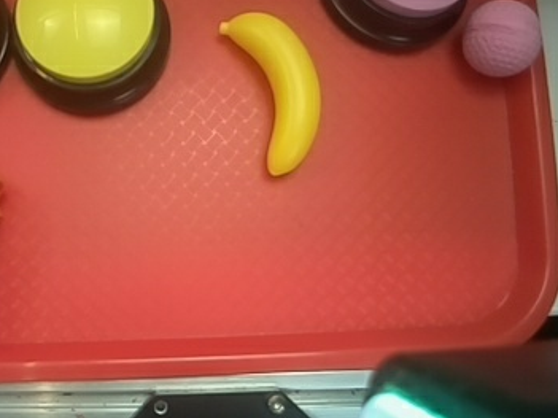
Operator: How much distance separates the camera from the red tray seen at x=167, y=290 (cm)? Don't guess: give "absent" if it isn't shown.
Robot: Roughly 28 centimeters.
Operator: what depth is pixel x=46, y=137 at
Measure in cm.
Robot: Roughly 27 centimeters.
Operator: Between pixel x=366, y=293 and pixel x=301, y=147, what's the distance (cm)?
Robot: Roughly 9 centimeters.
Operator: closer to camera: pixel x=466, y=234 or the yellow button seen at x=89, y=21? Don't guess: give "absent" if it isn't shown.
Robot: The yellow button seen at x=89, y=21.
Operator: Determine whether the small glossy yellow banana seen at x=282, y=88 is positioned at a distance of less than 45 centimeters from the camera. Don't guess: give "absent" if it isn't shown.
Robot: Yes.
